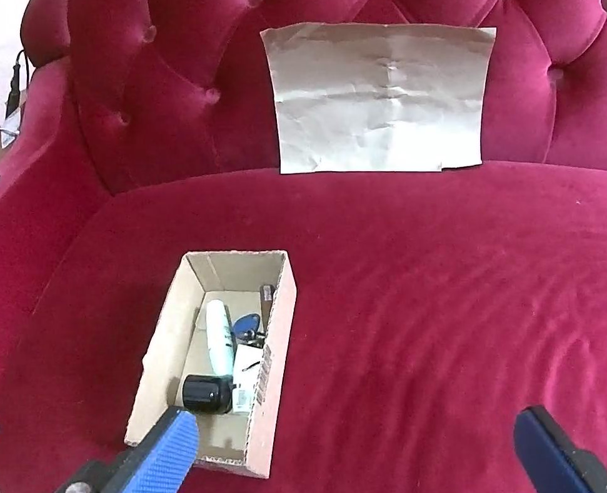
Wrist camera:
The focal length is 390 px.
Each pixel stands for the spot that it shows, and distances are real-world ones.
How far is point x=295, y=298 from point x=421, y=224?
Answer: 0.184 m.
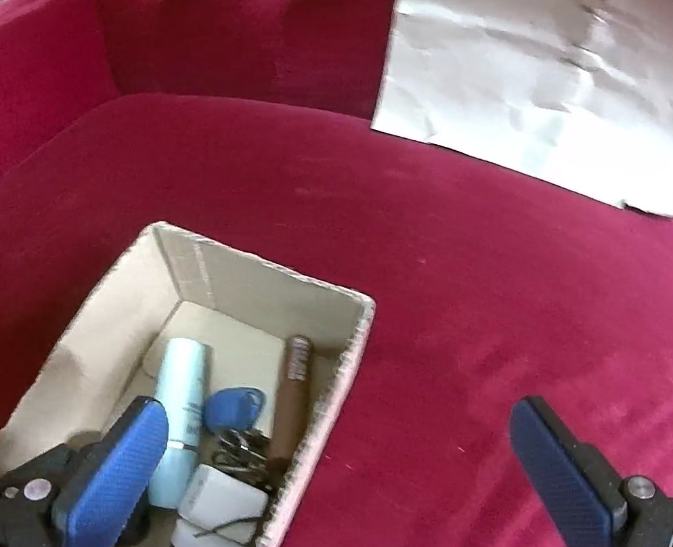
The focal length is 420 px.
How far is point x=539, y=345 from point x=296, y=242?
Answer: 0.175 m.
